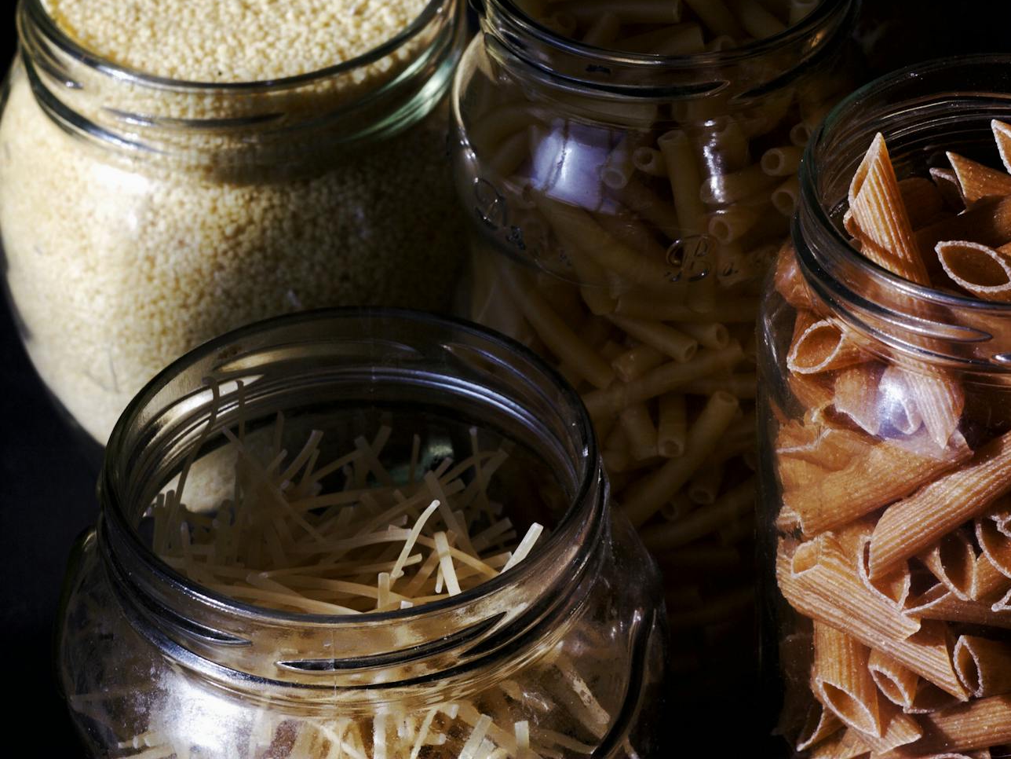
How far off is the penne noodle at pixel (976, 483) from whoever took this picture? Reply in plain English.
It's 16.8 in away.
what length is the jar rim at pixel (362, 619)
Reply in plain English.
3.4 in.
